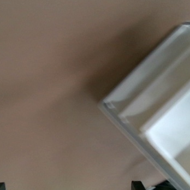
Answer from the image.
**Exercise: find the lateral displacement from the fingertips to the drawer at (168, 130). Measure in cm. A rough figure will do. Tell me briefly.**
16 centimetres to the right.

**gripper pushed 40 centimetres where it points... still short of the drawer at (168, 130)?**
Nope.

